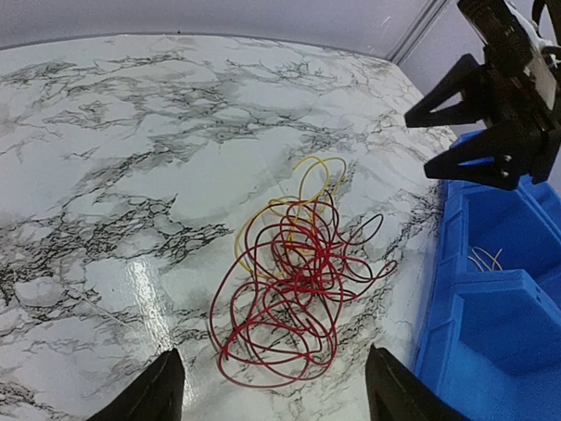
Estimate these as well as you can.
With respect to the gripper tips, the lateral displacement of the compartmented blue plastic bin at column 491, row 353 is 254 millimetres right.
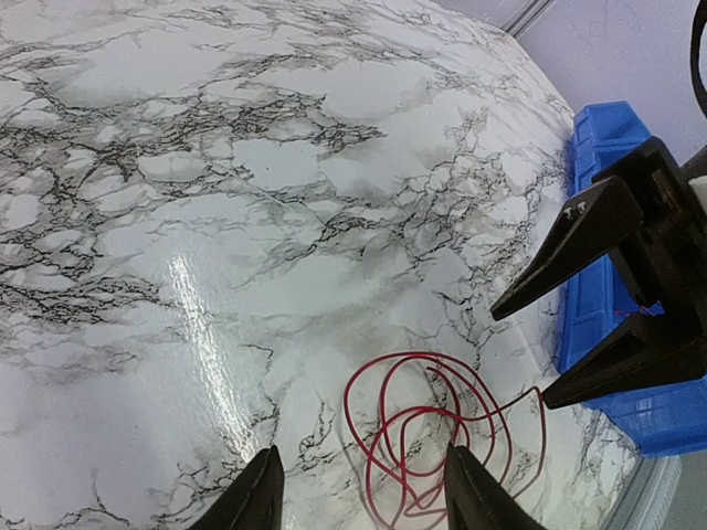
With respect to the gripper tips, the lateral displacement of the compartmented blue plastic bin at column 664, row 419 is 268 millimetres right.
